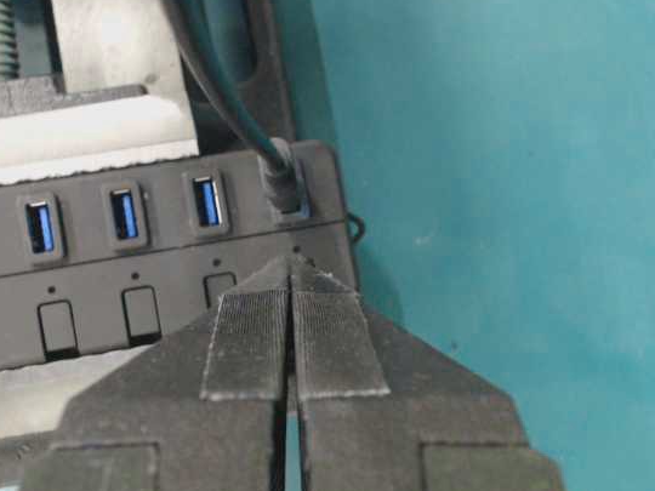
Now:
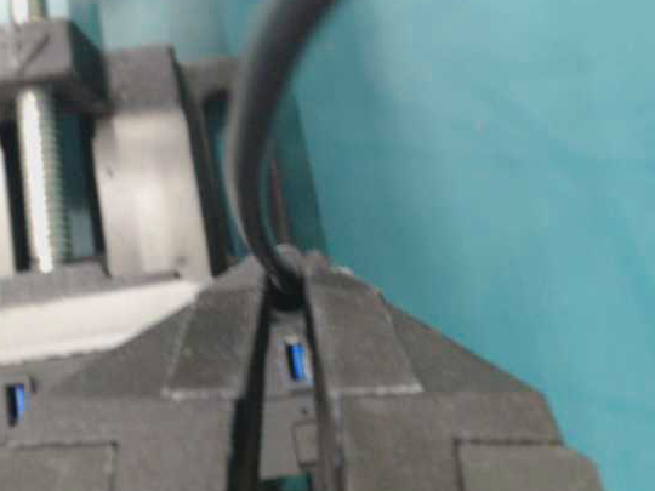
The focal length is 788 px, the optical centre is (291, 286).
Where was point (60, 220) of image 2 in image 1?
[1, 25]
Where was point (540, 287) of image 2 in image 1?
[568, 118]
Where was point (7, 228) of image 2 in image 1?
out of view
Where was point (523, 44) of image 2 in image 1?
out of view
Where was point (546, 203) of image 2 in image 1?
[578, 19]
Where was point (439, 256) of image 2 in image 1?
[453, 81]
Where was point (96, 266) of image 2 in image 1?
[46, 80]
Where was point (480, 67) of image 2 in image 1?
out of view
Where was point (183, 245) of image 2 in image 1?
[152, 61]
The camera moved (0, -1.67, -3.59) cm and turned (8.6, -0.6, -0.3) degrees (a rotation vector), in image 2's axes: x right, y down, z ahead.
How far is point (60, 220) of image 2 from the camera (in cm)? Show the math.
Match in image 1: (1, 25)
Lens distortion: small
Corrected for the turn = (1, 25) rotated by (-8.6, 0.6, 0.3) degrees = (22, 150)
Disparity in y = 150 - 220 = -70 px
Pixels from centre = 150 - 286 = -136 px
Depth = (focal length · move down - pixels from centre · move ahead) / disparity = (788 · (-1.67) - (-136) · (-3.59)) / (-70) = (-1315.96 - 488.24) / (-70) = -1804.2 / (-70) = 25.8 cm
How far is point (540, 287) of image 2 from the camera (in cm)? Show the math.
Match in image 1: (568, 118)
Lens distortion: small
Corrected for the turn = (568, 118) rotated by (-8.6, 0.6, 0.3) degrees = (572, 240)
Disparity in y = 240 - 287 = -47 px
Pixels from centre = 240 - 286 = -46 px
Depth = (focal length · move down - pixels from centre · move ahead) / disparity = (788 · (-1.67) - (-46) · (-3.59)) / (-47) = (-1315.96 - 165.14) / (-47) = -1481.1 / (-47) = 31.5 cm
